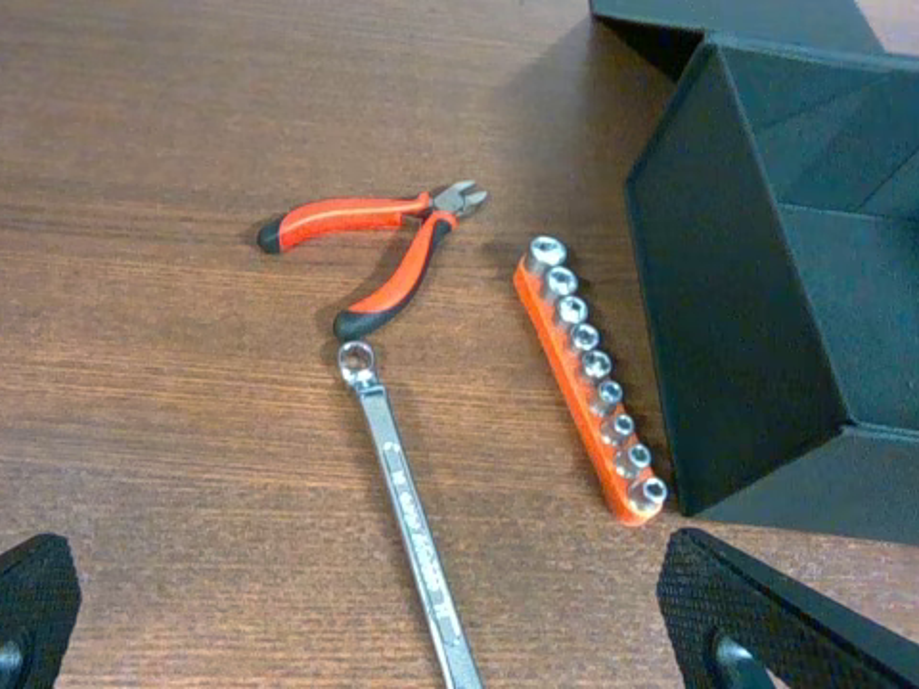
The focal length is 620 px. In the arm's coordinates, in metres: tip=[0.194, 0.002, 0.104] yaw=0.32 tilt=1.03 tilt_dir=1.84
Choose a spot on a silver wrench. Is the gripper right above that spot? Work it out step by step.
Silver wrench: pixel (357, 356)
Where the gripper would land: (334, 658)
Error right in the picture ≈ 0.005 m
Error up in the picture ≈ 0.109 m
Picture right, in the arm's axes = (cos(yaw), sin(yaw)) = (cos(0.32), sin(0.32)) = (0.949, 0.315)
Picture up, in the arm's axes = (-sin(yaw), cos(yaw)) = (-0.315, 0.949)
Move = error right × picture right + error up × picture up = 0.005 × (0.949, 0.315) + 0.109 × (-0.315, 0.949) = (-0.030, 0.105) m
New position = tip + move = (0.194, 0.002) + (-0.030, 0.105) = (0.164, 0.107) m
Distance to move = √((-0.030)² + 0.105²) = 0.109 m
Lined up (within 0.02 m)? 0.109 ≥ 0.02, so no
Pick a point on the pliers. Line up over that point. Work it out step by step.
Pliers: pixel (326, 217)
Where the gripper would land: (334, 658)
Error right in the picture ≈ -0.011 m
Error up in the picture ≈ 0.176 m
Picture right, in the arm's axes = (cos(yaw), sin(yaw)) = (cos(0.32), sin(0.32)) = (0.949, 0.315)
Picture up, in the arm's axes = (-sin(yaw), cos(yaw)) = (-0.315, 0.949)
Move = error right × picture right + error up × picture up = -0.011 × (0.949, 0.315) + 0.176 × (-0.315, 0.949) = (-0.066, 0.164) m
New position = tip + move = (0.194, 0.002) + (-0.066, 0.164) = (0.128, 0.166) m
Distance to move = √((-0.066)² + 0.164²) = 0.177 m
Already lined up (within 0.02 m)? 0.177 ≥ 0.02, so no
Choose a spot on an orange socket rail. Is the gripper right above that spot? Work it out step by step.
Orange socket rail: pixel (577, 391)
Where the gripper would land: (334, 658)
Error right in the picture ≈ 0.090 m
Error up in the picture ≈ 0.093 m
Picture right, in the arm's axes = (cos(yaw), sin(yaw)) = (cos(0.32), sin(0.32)) = (0.949, 0.315)
Picture up, in the arm's axes = (-sin(yaw), cos(yaw)) = (-0.315, 0.949)
Move = error right × picture right + error up × picture up = 0.090 × (0.949, 0.315) + 0.093 × (-0.315, 0.949) = (0.056, 0.117) m
New position = tip + move = (0.194, 0.002) + (0.056, 0.117) = (0.250, 0.119) m
Distance to move = √(0.056² + 0.117²) = 0.130 m
Lined up (within 0.02 m)? 0.130 ≥ 0.02, so no
